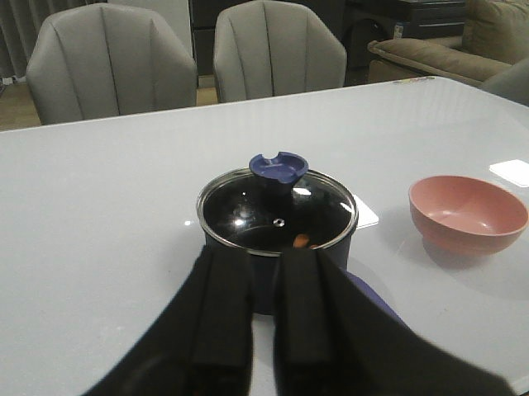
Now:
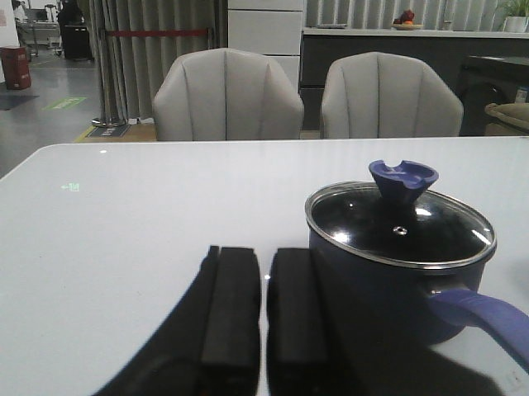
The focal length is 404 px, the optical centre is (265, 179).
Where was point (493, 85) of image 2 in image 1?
[374, 21]
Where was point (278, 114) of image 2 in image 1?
[170, 73]
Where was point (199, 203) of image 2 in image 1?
[95, 198]
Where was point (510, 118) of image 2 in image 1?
[389, 54]
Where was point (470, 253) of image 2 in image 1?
[337, 232]
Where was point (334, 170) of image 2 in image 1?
[229, 140]
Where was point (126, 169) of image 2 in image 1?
[6, 167]
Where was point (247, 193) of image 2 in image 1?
[144, 179]
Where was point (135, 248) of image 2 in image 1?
[32, 262]
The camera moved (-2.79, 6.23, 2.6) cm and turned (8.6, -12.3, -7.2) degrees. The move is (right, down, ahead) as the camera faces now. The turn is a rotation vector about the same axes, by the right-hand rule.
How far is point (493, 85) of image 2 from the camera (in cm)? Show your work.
Match in image 1: (374, 21)
Lens distortion: small
Without the rotation = (374, 21) rotated by (-8.6, 12.3, 7.2) degrees = (483, 98)
Parallax in y = 98 - 85 = 13 px
Pixels from centre = 98 - 179 = -81 px
Depth = (focal length * move down - pixels from centre * move ahead) / parallax = (404 * 6.23 - (-81) * 2.6) / 13 = (2516.92 - (-210.6)) / 13 = 2727.52 / 13 = 209.8 cm
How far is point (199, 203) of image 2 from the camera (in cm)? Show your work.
Match in image 1: (95, 198)
Lens distortion: small
Without the rotation = (95, 198) rotated by (-8.6, 12.3, 7.2) degrees = (184, 241)
Parallax in y = 241 - 203 = 38 px
Pixels from centre = 241 - 179 = 62 px
Depth = (focal length * move down - pixels from centre * move ahead) / parallax = (404 * 6.23 - 62 * 2.6) / 38 = (2516.92 - 161.2) / 38 = 2355.72 / 38 = 62.0 cm
